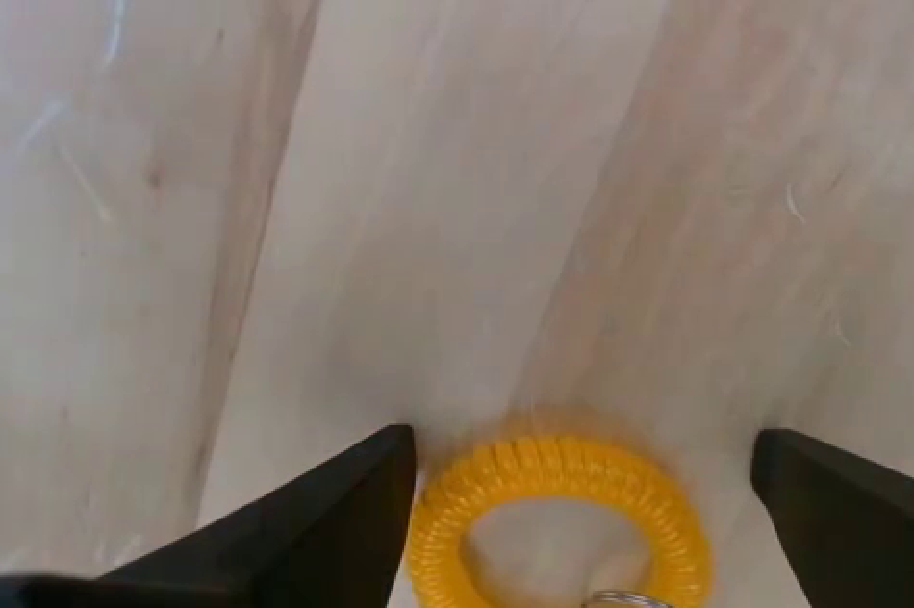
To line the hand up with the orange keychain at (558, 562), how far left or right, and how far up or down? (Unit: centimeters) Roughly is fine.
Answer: 1 cm left, 1 cm down
